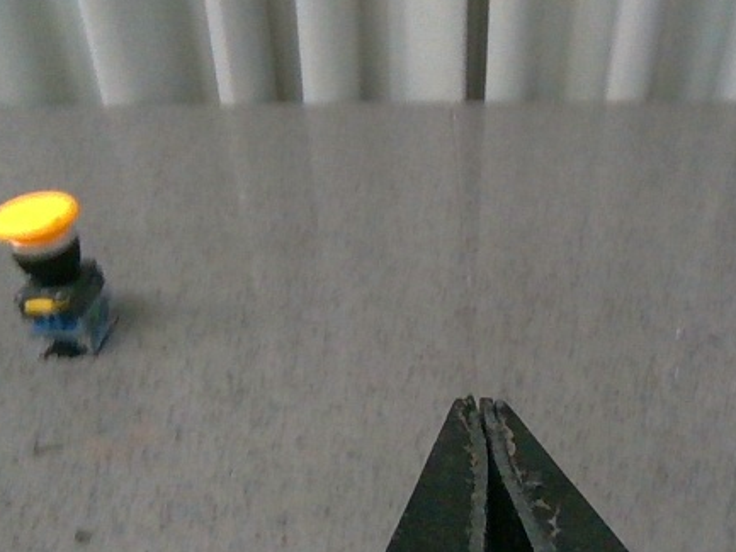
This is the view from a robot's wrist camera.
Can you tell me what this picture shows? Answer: A dark two-fingered gripper points over a speckled surface with a small round-topped object at the left and pale vertical folds along the back.
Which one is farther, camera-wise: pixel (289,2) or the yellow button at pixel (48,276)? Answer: pixel (289,2)
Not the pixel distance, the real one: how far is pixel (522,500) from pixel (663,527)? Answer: 20.8 centimetres
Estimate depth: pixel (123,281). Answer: 40.2 centimetres
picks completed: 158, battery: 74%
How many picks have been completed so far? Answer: 158 picks
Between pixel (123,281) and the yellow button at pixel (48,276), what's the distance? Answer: 8.2 centimetres
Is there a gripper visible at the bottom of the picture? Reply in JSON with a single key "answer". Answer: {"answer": "yes"}
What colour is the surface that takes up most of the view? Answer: The surface is grey.
